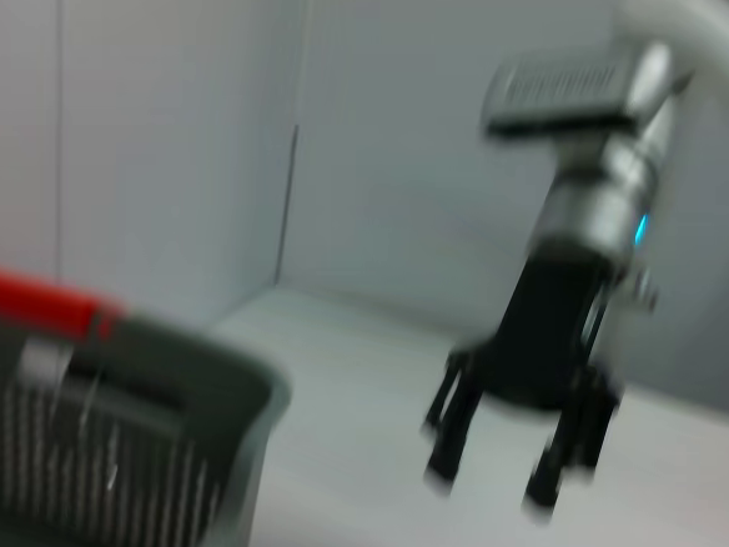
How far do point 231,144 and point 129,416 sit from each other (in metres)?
0.375

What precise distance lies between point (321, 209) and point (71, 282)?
1.212 feet

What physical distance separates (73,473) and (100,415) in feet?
0.158

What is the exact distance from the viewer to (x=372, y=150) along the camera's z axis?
33.42 inches

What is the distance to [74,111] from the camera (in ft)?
1.740

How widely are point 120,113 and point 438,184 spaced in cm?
37.6

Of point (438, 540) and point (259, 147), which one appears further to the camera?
point (259, 147)

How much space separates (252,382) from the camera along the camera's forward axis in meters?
0.391

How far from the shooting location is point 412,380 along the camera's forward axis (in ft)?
2.506

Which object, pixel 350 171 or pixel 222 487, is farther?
pixel 350 171

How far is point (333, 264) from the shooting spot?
3.005 feet

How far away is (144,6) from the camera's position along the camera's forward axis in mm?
570

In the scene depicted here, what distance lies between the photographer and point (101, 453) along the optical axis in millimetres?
447

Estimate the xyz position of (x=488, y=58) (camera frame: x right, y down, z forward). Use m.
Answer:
(0.126, -0.219, 0.778)

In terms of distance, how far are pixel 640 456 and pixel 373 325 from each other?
30.6cm

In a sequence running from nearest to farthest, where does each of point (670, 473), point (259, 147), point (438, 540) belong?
point (438, 540), point (670, 473), point (259, 147)

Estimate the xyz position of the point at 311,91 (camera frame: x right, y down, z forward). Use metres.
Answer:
(-0.059, -0.203, 0.846)

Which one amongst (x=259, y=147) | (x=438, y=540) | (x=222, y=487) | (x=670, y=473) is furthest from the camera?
(x=259, y=147)

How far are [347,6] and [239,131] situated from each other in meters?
0.182

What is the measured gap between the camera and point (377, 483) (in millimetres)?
604

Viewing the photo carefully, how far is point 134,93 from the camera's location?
58.6 centimetres

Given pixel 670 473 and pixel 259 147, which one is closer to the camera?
pixel 670 473

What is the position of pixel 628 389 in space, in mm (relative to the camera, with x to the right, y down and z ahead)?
(284, 124, 832)
